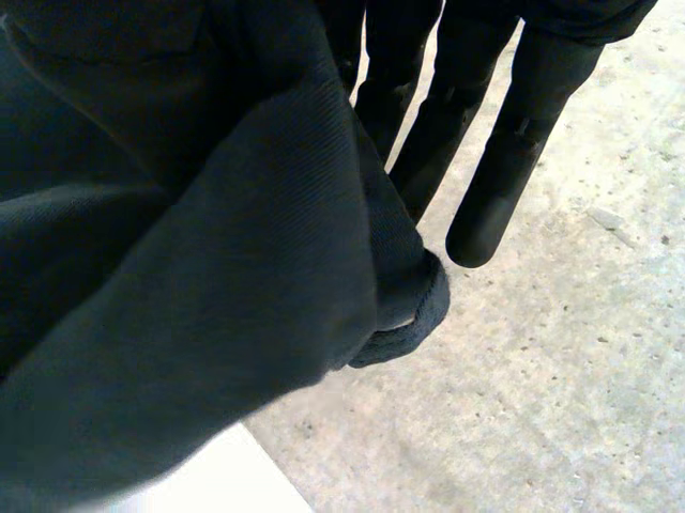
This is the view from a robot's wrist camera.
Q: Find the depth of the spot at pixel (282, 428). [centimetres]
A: Approximately 62.0 cm.
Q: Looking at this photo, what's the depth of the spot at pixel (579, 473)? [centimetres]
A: Approximately 52.4 cm.
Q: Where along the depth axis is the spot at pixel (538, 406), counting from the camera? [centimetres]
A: Approximately 54.6 cm.
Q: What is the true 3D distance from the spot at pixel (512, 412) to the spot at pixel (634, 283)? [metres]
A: Approximately 0.229 m.
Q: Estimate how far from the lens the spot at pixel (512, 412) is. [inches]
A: Approximately 21.8 in.
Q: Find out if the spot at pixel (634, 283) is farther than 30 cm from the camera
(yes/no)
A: Yes.
